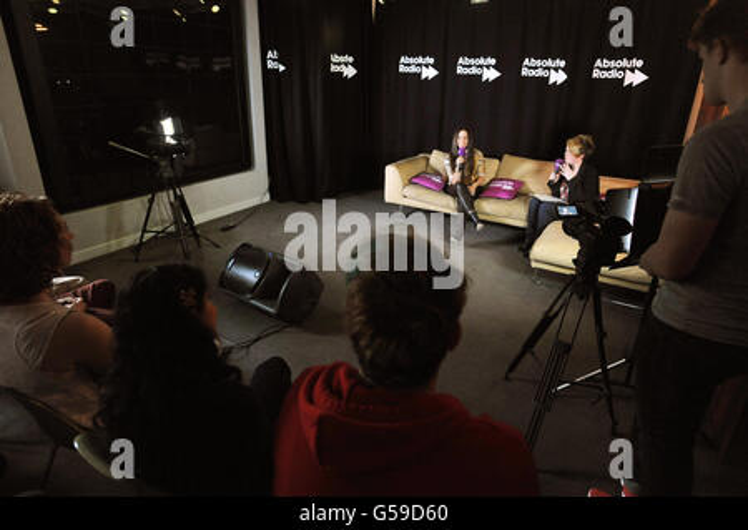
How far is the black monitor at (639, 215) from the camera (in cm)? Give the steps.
Edge pixels: (639, 184), (638, 257)
True span ≈ 27.3 cm
Span in pixels = √((639 - 638)² + (257 - 184)²) = 73 px
Focal length ≈ 460 px
Depth = focal length × true span / span in pixels = 460 × 27.3 / 73 = 172.0 cm
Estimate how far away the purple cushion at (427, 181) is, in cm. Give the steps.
Edge pixels: (410, 179), (444, 188)
True span ≈ 38.5 cm
Span in pixels = √((444 - 410)² + (188 - 179)²) = 35 px
Depth = focal length × true span / span in pixels = 460 × 38.5 / 35 = 506.0 cm
